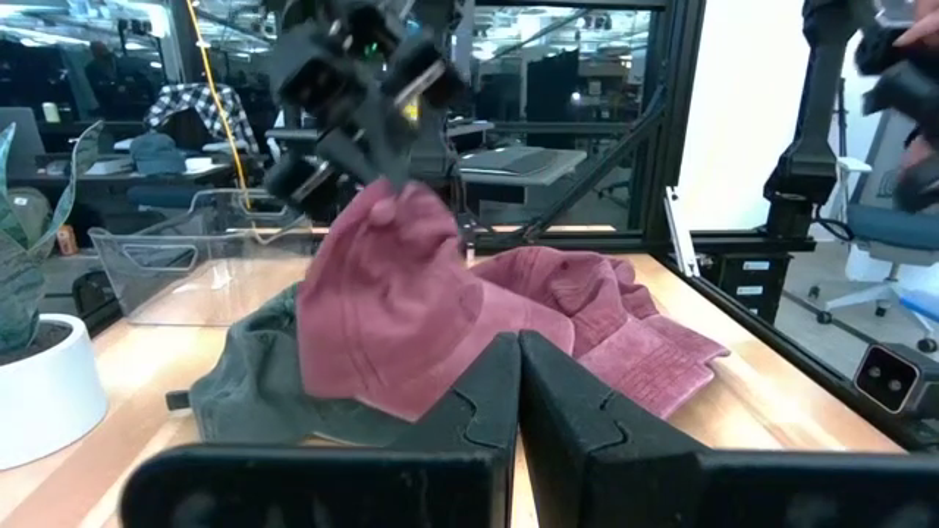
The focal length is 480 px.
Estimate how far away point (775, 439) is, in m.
0.36
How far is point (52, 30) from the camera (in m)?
2.90
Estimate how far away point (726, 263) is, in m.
0.78
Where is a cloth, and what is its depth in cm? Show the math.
Pixel: (157, 159)
Edge pixels: (156, 133), (158, 173)
Size in pixels = √((158 - 156)² + (173 - 133)²) = 40 px
Actual size ≈ 16.2 cm
Distance = focal length · actual size / size in pixels = 480 · 16.2 / 40 = 194.4 cm
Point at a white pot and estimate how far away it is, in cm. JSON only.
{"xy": [53, 398], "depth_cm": 33.2}
